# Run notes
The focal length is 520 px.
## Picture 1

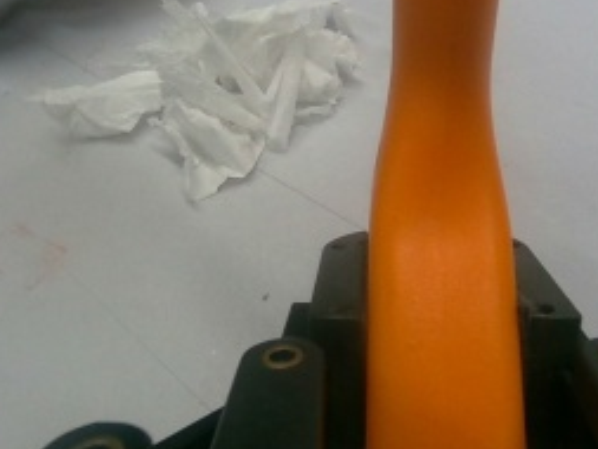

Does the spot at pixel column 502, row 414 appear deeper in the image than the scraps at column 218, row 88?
No.
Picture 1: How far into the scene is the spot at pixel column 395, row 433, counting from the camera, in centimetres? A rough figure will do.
7 centimetres.
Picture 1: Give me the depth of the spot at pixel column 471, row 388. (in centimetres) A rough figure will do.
7 centimetres.
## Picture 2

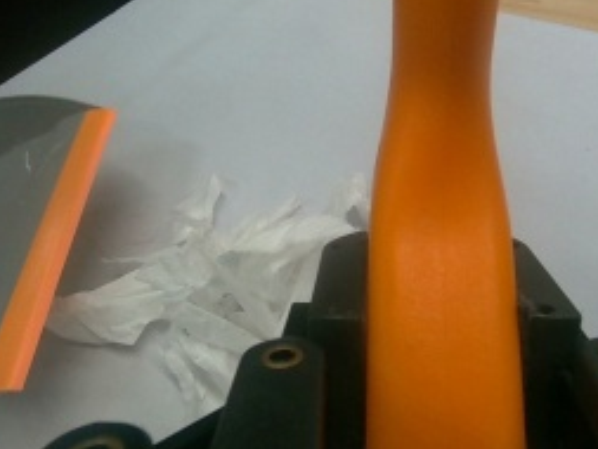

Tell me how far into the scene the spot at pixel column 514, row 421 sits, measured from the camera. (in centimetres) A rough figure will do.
7 centimetres.
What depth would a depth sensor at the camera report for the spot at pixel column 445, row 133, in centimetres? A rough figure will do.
9 centimetres.
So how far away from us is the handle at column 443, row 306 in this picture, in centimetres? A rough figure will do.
7 centimetres.
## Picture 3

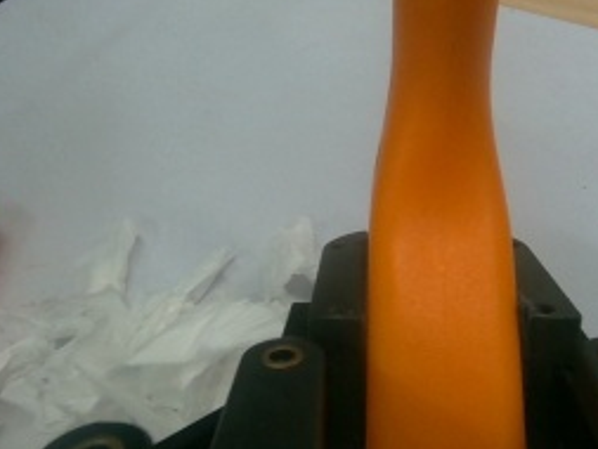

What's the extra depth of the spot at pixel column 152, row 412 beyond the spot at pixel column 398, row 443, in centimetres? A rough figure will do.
10 centimetres.
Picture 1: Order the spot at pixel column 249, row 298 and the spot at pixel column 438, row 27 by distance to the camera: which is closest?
The spot at pixel column 438, row 27.
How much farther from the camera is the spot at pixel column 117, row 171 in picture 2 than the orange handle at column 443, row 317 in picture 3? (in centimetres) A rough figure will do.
30 centimetres.
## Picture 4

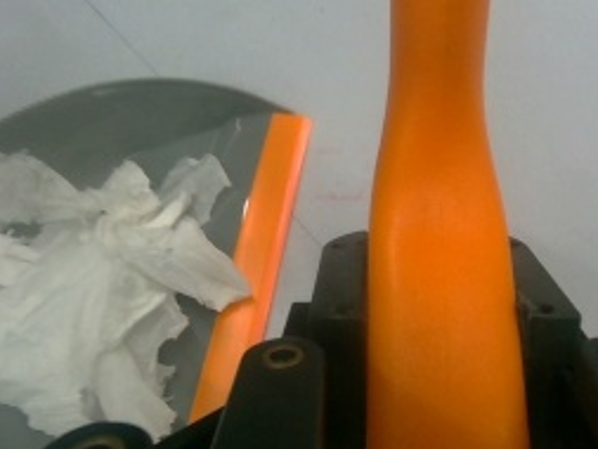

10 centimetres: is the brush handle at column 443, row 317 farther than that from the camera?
No.
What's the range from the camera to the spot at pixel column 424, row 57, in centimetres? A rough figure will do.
9 centimetres.
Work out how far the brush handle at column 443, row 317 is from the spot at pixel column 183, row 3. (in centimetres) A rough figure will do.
28 centimetres.
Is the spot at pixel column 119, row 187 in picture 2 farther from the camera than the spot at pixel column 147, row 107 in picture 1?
Yes.
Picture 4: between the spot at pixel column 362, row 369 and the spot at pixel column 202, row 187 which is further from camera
The spot at pixel column 202, row 187.
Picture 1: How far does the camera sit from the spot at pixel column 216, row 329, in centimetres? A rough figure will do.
21 centimetres.
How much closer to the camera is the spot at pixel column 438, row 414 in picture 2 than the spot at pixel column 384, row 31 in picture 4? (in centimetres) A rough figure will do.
17 centimetres.
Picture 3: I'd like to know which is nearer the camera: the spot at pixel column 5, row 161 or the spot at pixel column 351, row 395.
The spot at pixel column 351, row 395.
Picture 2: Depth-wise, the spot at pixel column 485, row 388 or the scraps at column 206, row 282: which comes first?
The spot at pixel column 485, row 388.
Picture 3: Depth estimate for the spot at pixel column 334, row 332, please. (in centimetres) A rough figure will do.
8 centimetres.
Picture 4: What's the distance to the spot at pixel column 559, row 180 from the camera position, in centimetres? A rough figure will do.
18 centimetres.
